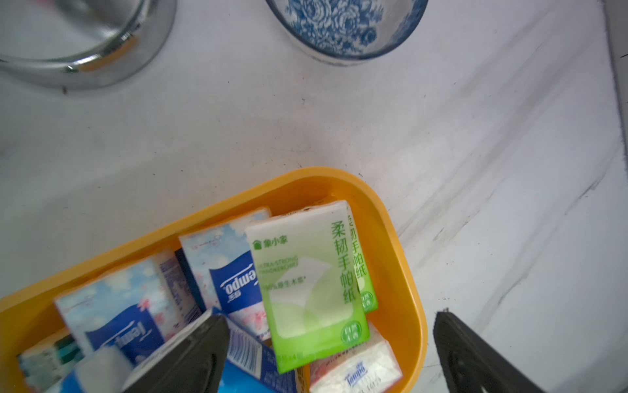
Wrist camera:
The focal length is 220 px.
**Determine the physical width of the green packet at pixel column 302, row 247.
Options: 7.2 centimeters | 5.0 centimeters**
5.0 centimeters

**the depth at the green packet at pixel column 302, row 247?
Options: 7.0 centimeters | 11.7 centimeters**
11.7 centimeters

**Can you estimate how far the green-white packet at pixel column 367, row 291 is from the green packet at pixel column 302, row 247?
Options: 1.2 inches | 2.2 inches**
2.2 inches

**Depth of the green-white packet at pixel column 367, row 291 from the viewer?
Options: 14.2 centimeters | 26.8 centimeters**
14.2 centimeters

